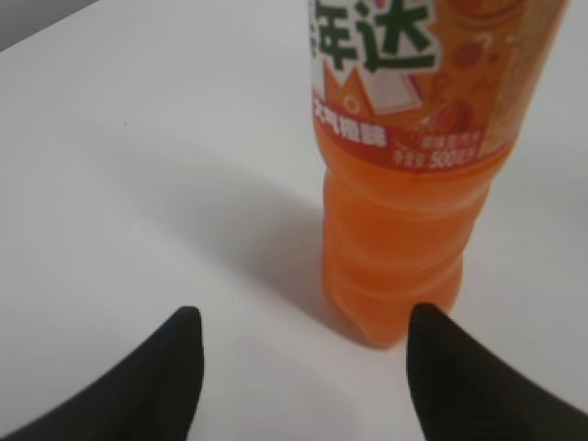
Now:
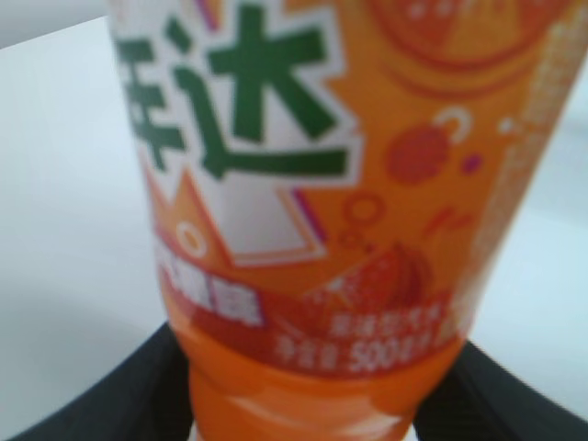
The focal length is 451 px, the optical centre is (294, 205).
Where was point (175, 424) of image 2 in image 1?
on the gripper
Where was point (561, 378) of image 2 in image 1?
out of view
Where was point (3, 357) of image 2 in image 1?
[287, 165]
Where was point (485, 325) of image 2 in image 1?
out of view
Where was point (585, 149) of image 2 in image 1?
out of view
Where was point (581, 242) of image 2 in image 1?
out of view
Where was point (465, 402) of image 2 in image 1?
on the gripper
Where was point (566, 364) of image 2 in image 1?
out of view
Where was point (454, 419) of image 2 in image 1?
on the gripper
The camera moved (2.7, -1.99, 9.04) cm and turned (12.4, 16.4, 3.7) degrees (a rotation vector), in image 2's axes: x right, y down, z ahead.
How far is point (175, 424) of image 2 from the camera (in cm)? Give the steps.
Same point in image 1: it moves with the camera, so can't triangulate
Depth by eye: about 9.6 cm
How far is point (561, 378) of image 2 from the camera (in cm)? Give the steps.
Same point in image 1: out of view, so can't triangulate
Depth by eye: about 17.3 cm
